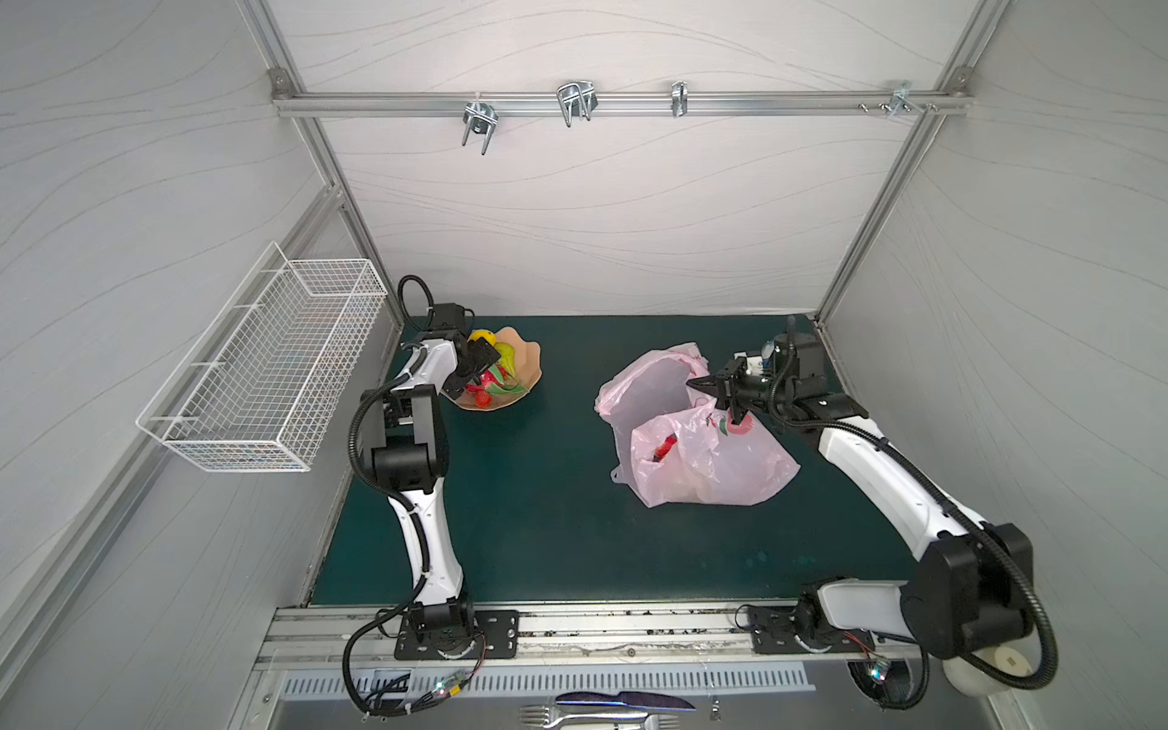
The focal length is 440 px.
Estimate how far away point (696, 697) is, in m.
0.70
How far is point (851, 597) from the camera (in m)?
0.59
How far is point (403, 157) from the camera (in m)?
0.93
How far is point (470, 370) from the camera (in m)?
0.92
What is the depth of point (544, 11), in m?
0.74
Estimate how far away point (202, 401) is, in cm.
60.3
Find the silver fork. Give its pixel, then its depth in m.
(544, 716), 0.666 m
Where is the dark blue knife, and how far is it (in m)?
(622, 699), 0.694 m
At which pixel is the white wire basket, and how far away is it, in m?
(260, 389), 0.696 m
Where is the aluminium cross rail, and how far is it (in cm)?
(284, 104), 79.6 cm
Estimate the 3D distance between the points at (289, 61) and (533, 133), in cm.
43.6
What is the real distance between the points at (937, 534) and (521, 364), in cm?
86.5
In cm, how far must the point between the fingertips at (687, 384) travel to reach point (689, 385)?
1.2
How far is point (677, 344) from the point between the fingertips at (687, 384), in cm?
14.0
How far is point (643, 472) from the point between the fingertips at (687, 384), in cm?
17.8
